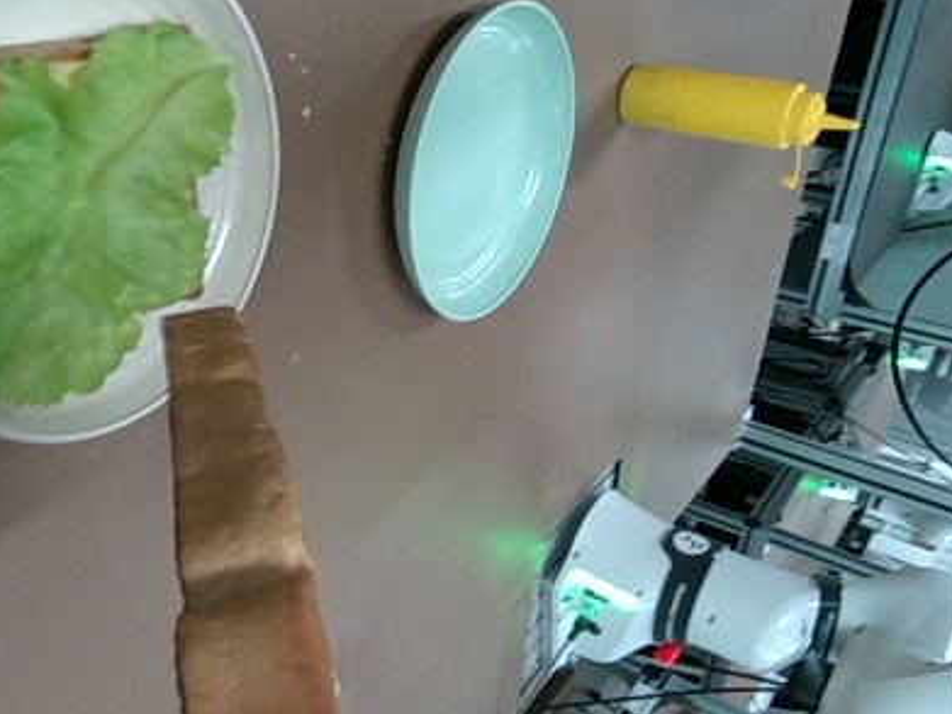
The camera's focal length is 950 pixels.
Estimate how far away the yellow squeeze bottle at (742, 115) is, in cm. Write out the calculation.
True span ≈ 15.8 cm
Opposite edges: (628, 69), (811, 143)
Apparent span = √((811 - 628)² + (143 - 69)²) = 197 px
Depth = focal length · true span / apparent span = 950 · 15.8 / 197 = 76.2 cm
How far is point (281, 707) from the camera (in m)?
0.114
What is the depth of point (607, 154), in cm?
81.7
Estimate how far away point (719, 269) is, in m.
1.233
